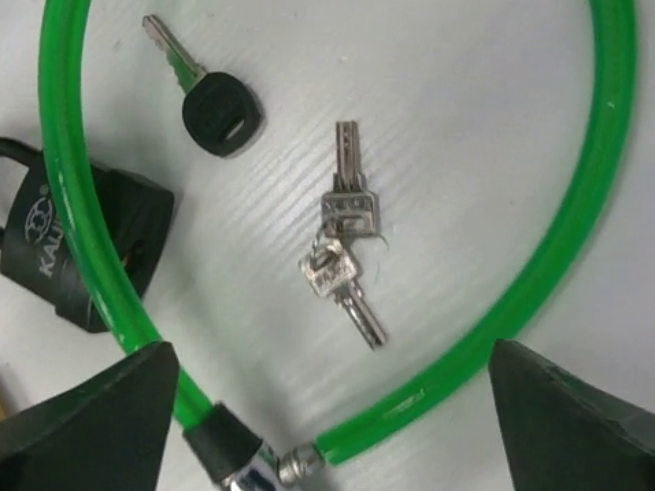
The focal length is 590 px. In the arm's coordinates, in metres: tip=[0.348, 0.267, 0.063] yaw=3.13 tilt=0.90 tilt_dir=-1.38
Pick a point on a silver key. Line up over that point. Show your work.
Silver key: pixel (328, 266)
Where the gripper would land: (375, 332)
Offset right in the image: about -0.017 m
Offset up in the image: about 0.023 m
Image right, in the arm's axes = (cos(yaw), sin(yaw)) = (cos(3.13), sin(3.13)) = (-1.000, 0.012)
Image up, in the arm's axes = (-sin(yaw), cos(yaw)) = (-0.012, -1.000)
Move = offset right * image right + offset up * image up = -0.017 * (-1.000, 0.012) + 0.023 * (-0.012, -1.000) = (0.017, -0.023) m
Target = tip + move = (0.348, 0.267) + (0.017, -0.023) = (0.365, 0.244) m
Length of the move = sqrt(0.017^2 + (-0.023)^2) = 0.029 m
Lined up before the move (within 0.02 m)? 0.029 >= 0.02, so no
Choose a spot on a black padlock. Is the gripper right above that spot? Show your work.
Black padlock: pixel (37, 264)
Where the gripper would land: (375, 332)
Offset right in the image: about -0.117 m
Offset up in the image: about 0.024 m
Image right, in the arm's axes = (cos(yaw), sin(yaw)) = (cos(3.13), sin(3.13)) = (-1.000, 0.012)
Image up, in the arm's axes = (-sin(yaw), cos(yaw)) = (-0.012, -1.000)
Move = offset right * image right + offset up * image up = -0.117 * (-1.000, 0.012) + 0.024 * (-0.012, -1.000) = (0.117, -0.025) m
Target = tip + move = (0.348, 0.267) + (0.117, -0.025) = (0.465, 0.242) m
Length of the move = sqrt(0.117^2 + (-0.025)^2) = 0.120 m
Lined up (within 0.02 m)? 0.120 >= 0.02, so no
